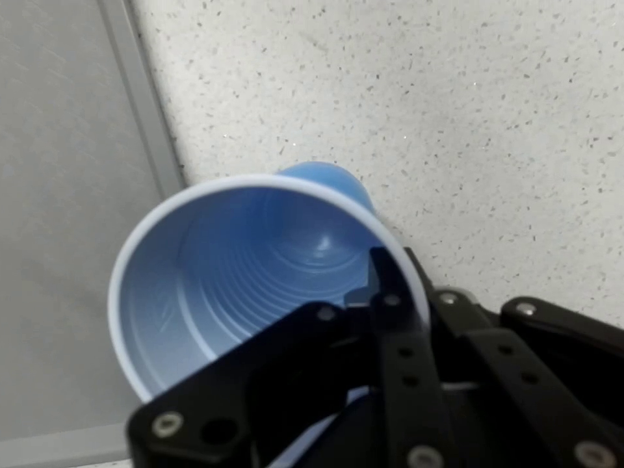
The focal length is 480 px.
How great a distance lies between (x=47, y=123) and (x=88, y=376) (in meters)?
0.17

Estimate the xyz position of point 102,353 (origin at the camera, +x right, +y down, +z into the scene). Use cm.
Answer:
(-14.2, 8.1, 32.2)

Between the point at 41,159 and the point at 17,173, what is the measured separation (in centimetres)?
1.8

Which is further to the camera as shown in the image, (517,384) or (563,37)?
(563,37)

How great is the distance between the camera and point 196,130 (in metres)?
0.27

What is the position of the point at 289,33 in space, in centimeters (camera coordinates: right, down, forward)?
(-1.2, -10.6, 25.1)

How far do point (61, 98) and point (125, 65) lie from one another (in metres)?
0.04

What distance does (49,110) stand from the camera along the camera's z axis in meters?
0.26

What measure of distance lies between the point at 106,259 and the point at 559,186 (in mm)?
275

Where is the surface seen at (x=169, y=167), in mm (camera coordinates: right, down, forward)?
(-80, -38, 267)

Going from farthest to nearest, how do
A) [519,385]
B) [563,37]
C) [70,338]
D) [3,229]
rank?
[70,338], [3,229], [563,37], [519,385]

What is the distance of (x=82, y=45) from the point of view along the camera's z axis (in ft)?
0.83

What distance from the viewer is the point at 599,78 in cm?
25.7

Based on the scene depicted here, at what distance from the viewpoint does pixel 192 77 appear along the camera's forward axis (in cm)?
25.9

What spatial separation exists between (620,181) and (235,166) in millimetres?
221

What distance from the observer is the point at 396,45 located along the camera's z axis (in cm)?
25.3

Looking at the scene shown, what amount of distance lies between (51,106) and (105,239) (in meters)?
0.08

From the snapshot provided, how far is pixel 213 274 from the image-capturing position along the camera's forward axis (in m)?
0.19

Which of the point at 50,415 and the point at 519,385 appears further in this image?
the point at 50,415

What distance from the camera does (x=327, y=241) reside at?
23.7 centimetres

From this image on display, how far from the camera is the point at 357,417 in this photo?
90 millimetres

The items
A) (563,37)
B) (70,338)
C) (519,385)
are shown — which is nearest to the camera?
(519,385)

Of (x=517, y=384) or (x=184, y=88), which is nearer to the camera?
(x=517, y=384)
